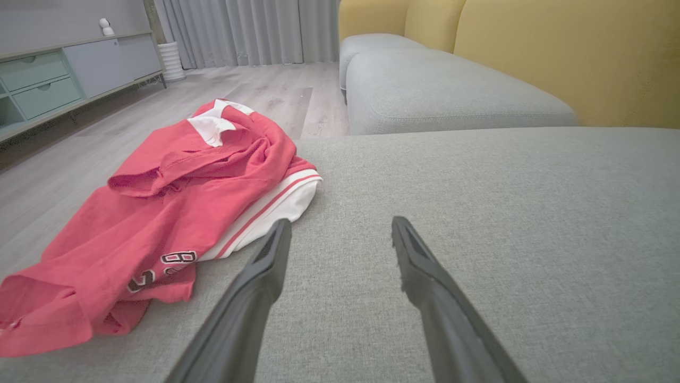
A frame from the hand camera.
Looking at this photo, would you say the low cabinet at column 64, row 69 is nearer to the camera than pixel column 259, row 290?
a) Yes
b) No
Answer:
b) No
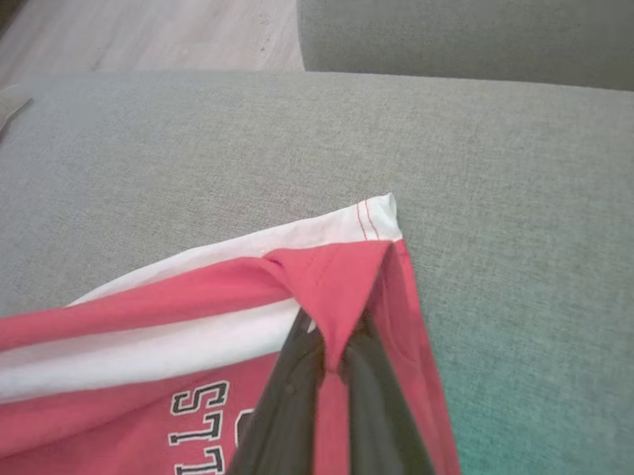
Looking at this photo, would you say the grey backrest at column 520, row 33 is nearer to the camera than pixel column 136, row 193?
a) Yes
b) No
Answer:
b) No
